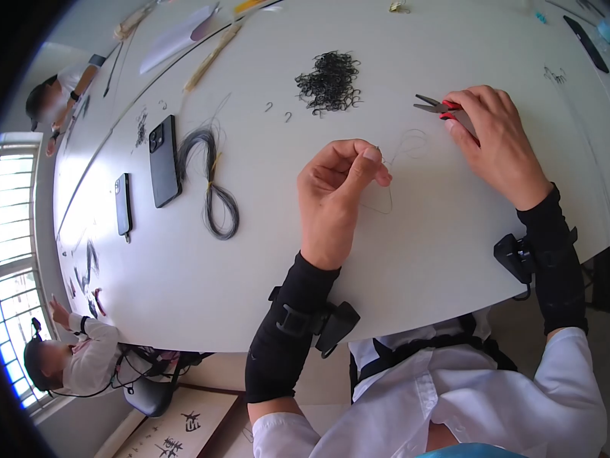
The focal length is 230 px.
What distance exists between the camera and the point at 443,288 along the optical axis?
24.8cm

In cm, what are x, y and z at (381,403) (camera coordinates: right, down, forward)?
(9.2, 22.9, 23.1)

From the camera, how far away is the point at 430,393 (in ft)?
0.73

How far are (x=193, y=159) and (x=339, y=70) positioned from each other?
0.26 m

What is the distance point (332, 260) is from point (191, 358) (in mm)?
1004

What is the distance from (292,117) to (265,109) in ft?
0.15

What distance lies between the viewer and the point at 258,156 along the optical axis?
30.7cm

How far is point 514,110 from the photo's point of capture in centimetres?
15.8

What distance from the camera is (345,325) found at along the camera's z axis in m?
0.24

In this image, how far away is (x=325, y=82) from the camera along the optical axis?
26.6 cm

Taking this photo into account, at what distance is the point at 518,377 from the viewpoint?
155 millimetres

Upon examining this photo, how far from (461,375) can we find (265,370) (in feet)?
0.91

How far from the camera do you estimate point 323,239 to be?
8.31 inches

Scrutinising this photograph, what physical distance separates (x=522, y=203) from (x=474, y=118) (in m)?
0.10

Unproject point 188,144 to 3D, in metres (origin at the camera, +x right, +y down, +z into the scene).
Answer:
(-0.201, -0.142, 0.342)

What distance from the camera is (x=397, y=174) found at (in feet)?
0.82

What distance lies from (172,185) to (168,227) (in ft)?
0.27

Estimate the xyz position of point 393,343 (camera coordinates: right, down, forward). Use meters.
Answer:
(0.161, 0.216, 0.378)
